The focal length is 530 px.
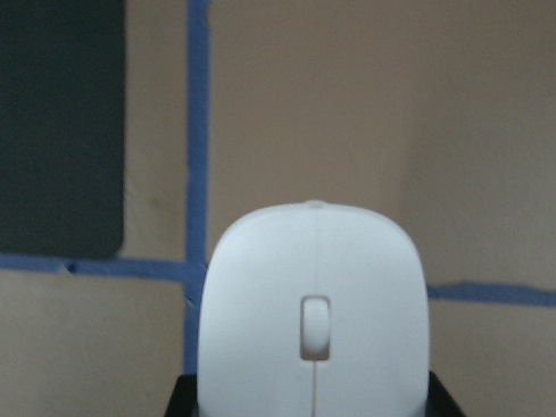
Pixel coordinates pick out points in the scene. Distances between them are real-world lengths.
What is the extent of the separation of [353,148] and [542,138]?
0.274ft

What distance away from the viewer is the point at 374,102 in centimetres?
22.8

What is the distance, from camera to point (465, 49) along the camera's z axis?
22.3 cm

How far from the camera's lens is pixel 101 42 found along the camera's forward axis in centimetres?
22.1

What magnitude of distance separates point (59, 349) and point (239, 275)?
0.531ft

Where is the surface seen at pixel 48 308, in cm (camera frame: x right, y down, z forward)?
(-11.0, 4.8, 24.9)

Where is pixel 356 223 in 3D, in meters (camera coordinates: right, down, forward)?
(0.020, 0.004, 0.137)

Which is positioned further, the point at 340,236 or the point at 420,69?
the point at 420,69

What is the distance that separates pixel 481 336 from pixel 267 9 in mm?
181

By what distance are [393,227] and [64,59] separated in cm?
16.2

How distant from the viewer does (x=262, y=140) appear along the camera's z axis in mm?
232

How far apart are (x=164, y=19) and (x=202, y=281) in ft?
0.39

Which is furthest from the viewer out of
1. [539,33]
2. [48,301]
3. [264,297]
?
[48,301]

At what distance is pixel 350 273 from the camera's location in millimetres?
136

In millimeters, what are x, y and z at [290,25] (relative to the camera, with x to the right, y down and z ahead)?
(5, -77, 221)

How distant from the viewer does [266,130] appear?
0.23 metres

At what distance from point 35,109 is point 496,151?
20.3 centimetres

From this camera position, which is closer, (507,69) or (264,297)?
(264,297)

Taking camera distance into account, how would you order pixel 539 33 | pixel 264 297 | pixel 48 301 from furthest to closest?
pixel 48 301 → pixel 539 33 → pixel 264 297

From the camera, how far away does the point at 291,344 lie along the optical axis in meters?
0.14

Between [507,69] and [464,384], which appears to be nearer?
[507,69]

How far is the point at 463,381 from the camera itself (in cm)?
25.9

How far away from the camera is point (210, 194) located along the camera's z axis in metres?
0.24
